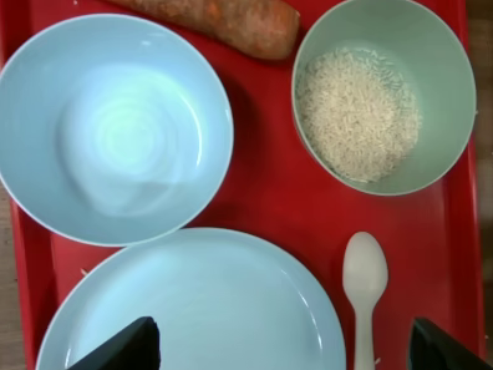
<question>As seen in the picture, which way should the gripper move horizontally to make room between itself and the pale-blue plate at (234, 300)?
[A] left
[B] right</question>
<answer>B</answer>
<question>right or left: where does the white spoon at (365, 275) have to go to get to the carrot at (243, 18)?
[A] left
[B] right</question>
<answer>A</answer>
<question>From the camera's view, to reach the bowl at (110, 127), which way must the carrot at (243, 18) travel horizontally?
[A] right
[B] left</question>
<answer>B</answer>
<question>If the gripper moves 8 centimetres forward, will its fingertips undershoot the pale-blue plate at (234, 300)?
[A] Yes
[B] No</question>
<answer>A</answer>
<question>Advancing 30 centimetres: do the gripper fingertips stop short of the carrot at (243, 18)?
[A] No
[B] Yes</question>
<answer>A</answer>
